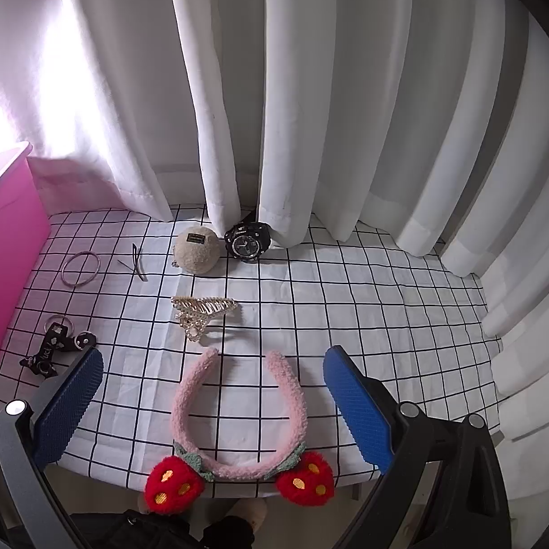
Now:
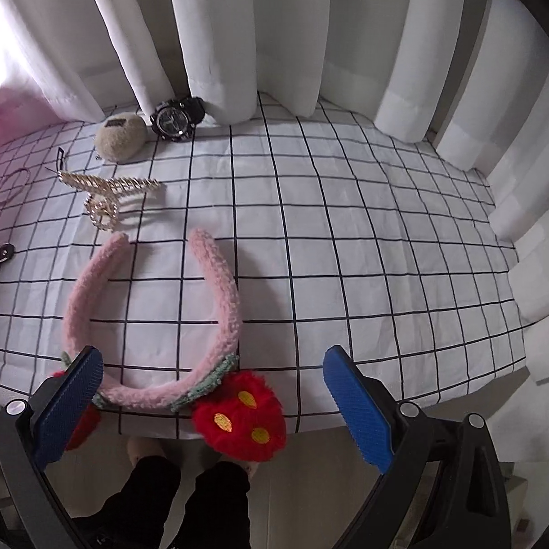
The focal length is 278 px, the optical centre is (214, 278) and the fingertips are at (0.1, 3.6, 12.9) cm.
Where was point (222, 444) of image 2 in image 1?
[297, 497]
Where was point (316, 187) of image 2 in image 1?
[353, 313]
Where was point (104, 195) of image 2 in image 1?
[200, 315]
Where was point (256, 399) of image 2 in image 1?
[319, 468]
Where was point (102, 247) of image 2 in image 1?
[198, 359]
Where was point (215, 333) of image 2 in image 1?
[289, 427]
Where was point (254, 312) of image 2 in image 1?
[311, 411]
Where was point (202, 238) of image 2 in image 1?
[279, 360]
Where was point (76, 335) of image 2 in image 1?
[184, 429]
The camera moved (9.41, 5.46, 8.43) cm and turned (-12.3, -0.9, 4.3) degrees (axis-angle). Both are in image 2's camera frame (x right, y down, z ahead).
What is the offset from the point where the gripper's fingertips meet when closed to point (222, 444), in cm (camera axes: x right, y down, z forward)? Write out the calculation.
Match in image 1: (297, 497)
Lens distortion: too large to triangulate
Depth ≈ 15.5 cm
Right of the camera ≈ 0.5 cm
Down from the camera ≈ 10.6 cm
Offset = (right, down, depth) - fingertips = (0.5, 10.6, 15.5) - (0.1, 3.6, 12.9) = (0.4, 7.0, 2.6) cm
Between the fingers? no
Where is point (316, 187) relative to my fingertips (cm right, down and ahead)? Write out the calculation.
Match in image 1: (353, 313)
Lens distortion: too large to triangulate
Depth ≈ 27.1 cm
Right of the camera ≈ 11.0 cm
Down from the camera ≈ -9.7 cm
Offset = (right, down, depth) - fingertips = (11.0, -9.7, 27.1) - (0.1, 3.6, 12.9) = (10.9, -13.3, 14.2) cm
Between the fingers? no
